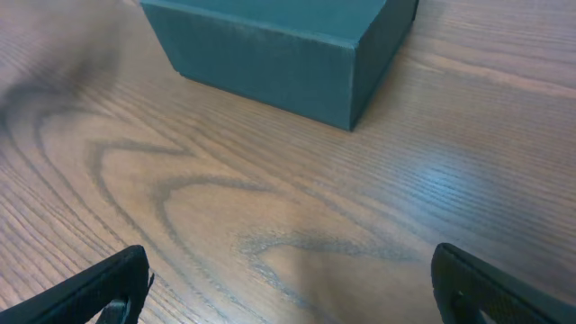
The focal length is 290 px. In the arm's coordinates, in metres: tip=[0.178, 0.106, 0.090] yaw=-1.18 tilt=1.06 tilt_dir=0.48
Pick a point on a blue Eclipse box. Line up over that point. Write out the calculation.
Blue Eclipse box: at (294, 53)
Where the gripper would land: (311, 315)
Gap right in the image: about 0.001 m
Gap up in the image: about 0.153 m
Image right, in the arm's axes = (cos(yaw), sin(yaw)) = (cos(-1.18), sin(-1.18)) = (0.381, -0.925)
Image up, in the arm's axes = (-sin(yaw), cos(yaw)) = (0.925, 0.381)
Move = gap right * image right + gap up * image up = 0.001 * (0.381, -0.925) + 0.153 * (0.925, 0.381) = (0.142, 0.057) m
Target = tip + move = (0.178, 0.106) + (0.142, 0.057) = (0.320, 0.163) m
Distance to move = sqrt(0.142^2 + 0.057^2) = 0.153 m
Lined up to begin with (within 0.02 m)? 0.153 >= 0.02, so no
